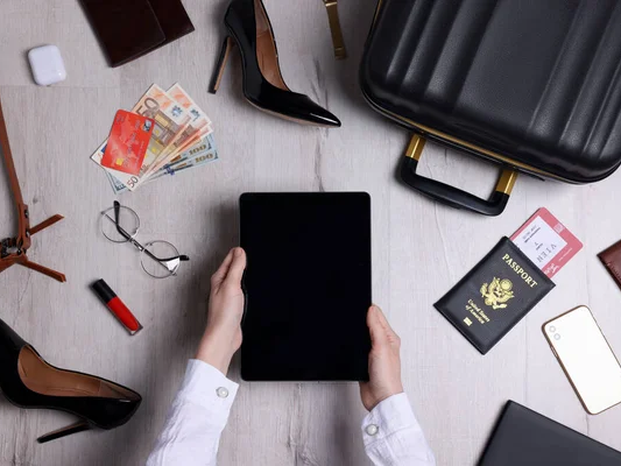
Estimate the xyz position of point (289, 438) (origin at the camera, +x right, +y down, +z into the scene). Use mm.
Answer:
(-38, 371, 1048)

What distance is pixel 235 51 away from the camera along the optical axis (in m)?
1.05

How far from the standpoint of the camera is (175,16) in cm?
104

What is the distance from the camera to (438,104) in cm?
89

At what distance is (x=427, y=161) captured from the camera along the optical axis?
1059 mm

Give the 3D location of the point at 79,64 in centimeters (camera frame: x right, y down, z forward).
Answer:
(-42, -31, 106)

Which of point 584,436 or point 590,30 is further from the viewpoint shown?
point 584,436

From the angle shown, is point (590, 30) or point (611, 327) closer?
point (590, 30)

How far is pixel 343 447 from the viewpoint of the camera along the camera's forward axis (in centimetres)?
105

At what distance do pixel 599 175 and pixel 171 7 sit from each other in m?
0.78

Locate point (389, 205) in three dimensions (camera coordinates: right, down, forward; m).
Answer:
(0.14, -0.05, 1.05)

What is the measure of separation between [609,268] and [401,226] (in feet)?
1.23

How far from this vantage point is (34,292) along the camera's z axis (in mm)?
1050

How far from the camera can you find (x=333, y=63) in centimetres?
106

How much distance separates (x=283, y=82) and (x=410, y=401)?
0.62 metres

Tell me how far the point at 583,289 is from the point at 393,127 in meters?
0.45

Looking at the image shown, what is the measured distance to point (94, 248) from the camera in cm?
105

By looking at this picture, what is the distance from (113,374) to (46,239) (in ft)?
0.90

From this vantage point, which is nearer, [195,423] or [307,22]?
[195,423]

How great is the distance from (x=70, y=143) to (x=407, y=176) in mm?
614

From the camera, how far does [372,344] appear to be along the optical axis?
97 centimetres
